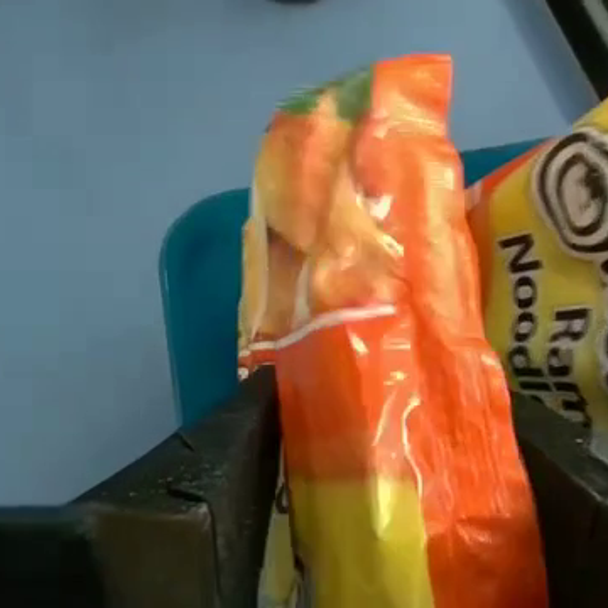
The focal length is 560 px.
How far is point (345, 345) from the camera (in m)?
0.077
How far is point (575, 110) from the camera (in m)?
0.234
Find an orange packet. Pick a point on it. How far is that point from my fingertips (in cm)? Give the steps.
Where the fingertips would meet: at (379, 401), depth: about 10.9 cm
Orange packet: at (379, 338), depth: about 7.7 cm
Forward = object depth - fingertip depth = 7.7 - 10.9 = -3.2 cm
Right of the fingertips: about -0.3 cm
Down from the fingertips: about -1.4 cm
Total distance = sqrt(forward^2 + right^2 + down^2) = sqrt((-3.2)^2 + (-0.3)^2 + (-1.4)^2) = 3.5 cm
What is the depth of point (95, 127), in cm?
22.9
